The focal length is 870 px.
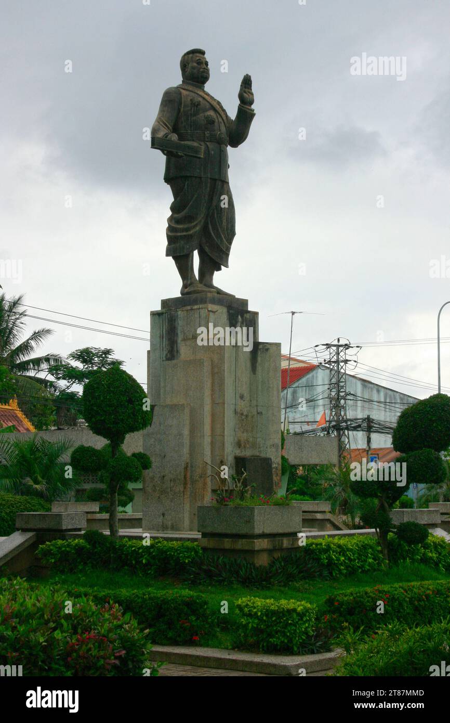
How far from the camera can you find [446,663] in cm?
563

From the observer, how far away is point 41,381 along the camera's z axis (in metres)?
40.2

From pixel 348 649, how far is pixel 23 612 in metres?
2.55

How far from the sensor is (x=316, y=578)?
1194 cm

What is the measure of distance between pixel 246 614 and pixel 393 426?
135 ft

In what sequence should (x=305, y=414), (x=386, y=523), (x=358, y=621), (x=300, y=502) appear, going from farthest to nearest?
(x=305, y=414) > (x=300, y=502) > (x=386, y=523) > (x=358, y=621)

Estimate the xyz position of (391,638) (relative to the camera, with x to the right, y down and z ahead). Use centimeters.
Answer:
(125, 207, 650)

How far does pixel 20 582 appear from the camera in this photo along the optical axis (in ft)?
24.3

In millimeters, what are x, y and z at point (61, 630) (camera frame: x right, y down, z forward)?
(-1103, 1811, 5867)

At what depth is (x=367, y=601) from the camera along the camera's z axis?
9180 mm

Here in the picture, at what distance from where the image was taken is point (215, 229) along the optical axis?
1511 centimetres

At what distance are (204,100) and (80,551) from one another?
7753mm

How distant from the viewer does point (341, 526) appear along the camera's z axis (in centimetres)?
2022

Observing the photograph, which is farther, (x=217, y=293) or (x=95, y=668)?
(x=217, y=293)

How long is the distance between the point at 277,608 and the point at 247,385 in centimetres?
644

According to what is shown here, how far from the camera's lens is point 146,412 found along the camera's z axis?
12773 millimetres

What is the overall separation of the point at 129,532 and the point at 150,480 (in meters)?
0.98

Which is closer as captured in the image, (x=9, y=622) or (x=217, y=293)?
(x=9, y=622)

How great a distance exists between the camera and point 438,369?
33125 mm

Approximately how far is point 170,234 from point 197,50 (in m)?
3.18

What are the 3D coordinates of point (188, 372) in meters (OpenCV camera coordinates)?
(-0.59, 0.18, 14.30)
